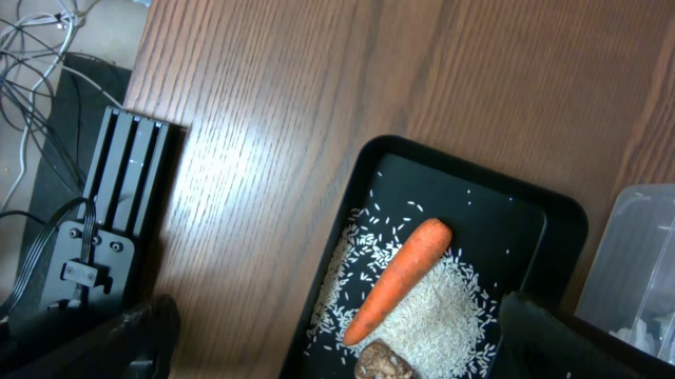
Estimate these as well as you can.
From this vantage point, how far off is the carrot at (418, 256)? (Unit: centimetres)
about 28.0 centimetres
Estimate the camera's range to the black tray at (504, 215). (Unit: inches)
about 11.7 inches
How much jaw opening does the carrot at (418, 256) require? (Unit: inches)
about 1.0 inches
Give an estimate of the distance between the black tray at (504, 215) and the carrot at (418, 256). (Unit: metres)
about 0.088 metres
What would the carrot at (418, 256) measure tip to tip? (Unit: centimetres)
about 13.3 centimetres
